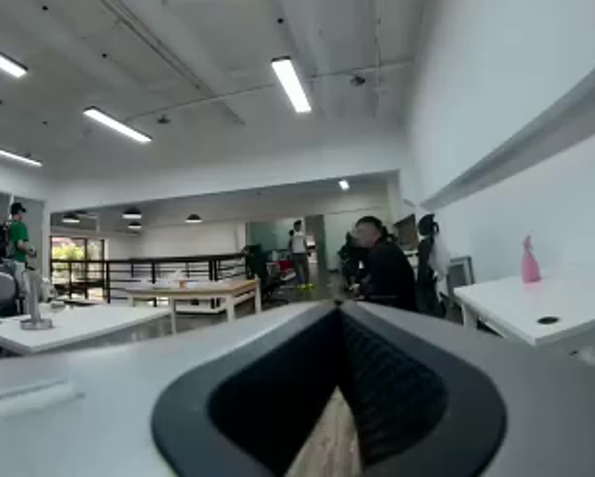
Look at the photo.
Q1. What distance separates the pink bottle at column 530, row 259 from the camera in metres? Round it. Number only.
A1. 1.0

Q2. Ranking the point at column 339, row 147 and the person at column 385, row 269 by distance from the camera, which comes out farther?
A2. point at column 339, row 147

Q3. How far away from the viewer does the point at column 182, row 24 sit in metres? Round it. Number only.
A3. 2.5

Q4. hey which is further back, the point at column 267, row 109 or the point at column 89, row 194
A4. point at column 89, row 194

Q5. nearer the camera? the point at column 509, row 230 or the point at column 192, row 141
A5. point at column 509, row 230

Q6. What is the distance between the camera and the point at column 275, row 211 in metres? Round it. Number only.
A6. 6.3

